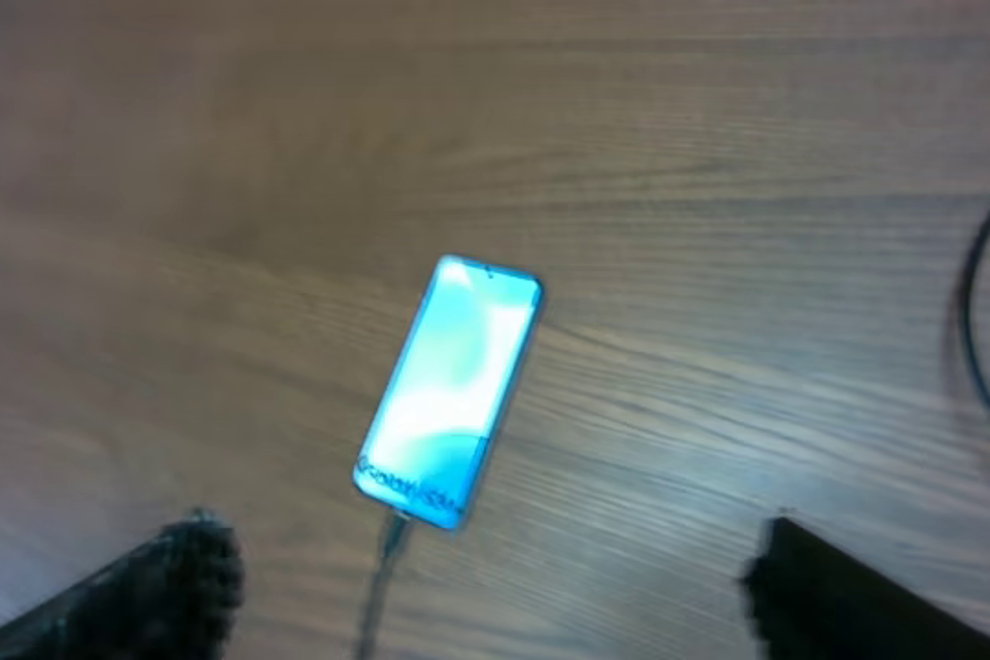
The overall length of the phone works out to 158 millimeters.
